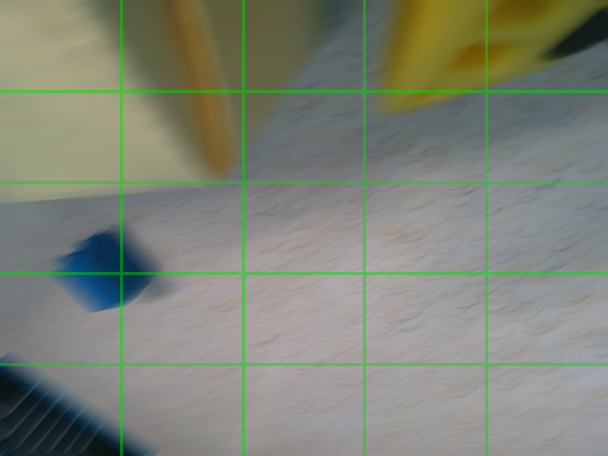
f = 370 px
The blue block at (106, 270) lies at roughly 232 millimeters from the camera.
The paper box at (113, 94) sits 53 millimeters from the camera.
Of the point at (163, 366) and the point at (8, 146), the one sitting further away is the point at (163, 366).
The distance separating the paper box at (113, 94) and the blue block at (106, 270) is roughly 209 millimeters.
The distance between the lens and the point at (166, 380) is 365 millimeters.
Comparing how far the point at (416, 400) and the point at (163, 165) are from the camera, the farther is the point at (416, 400).
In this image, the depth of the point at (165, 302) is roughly 280 millimeters.
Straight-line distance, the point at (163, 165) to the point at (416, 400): 263 millimeters.
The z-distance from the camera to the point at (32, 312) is 361 millimeters.
